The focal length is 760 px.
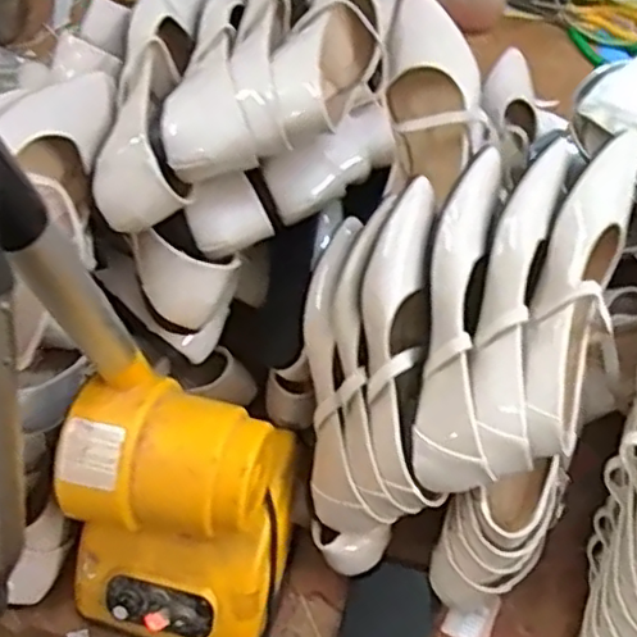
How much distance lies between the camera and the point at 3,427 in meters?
0.38

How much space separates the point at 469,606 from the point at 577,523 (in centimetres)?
13.1

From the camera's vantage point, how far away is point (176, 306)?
0.62 metres

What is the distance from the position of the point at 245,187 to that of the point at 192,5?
181 millimetres

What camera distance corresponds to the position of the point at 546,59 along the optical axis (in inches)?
38.07

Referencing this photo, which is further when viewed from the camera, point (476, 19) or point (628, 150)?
point (476, 19)

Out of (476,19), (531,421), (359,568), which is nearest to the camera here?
(531,421)

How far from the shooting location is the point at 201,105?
0.58 meters

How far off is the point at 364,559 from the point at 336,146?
1.188 feet

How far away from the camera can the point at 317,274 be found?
65.2 cm

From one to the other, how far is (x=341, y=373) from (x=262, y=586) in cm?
20.2

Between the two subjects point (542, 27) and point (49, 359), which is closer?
point (49, 359)

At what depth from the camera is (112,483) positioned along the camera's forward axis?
0.57 m

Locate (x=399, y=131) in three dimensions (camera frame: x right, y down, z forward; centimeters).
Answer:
(7.2, -16.7, 68.9)

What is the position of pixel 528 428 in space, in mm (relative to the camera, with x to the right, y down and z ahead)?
(153, 81, 549)

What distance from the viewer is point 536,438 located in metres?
0.55

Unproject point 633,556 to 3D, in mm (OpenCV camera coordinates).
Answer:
(242, 183, 570)

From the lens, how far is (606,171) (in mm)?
594

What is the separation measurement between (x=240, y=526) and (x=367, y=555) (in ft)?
0.45

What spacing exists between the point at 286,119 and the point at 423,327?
0.614 feet

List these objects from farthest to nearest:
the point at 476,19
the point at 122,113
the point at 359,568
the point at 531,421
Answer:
the point at 476,19 > the point at 359,568 > the point at 122,113 > the point at 531,421

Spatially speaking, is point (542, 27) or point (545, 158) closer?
point (545, 158)

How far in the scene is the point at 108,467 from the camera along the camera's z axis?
56.5 centimetres
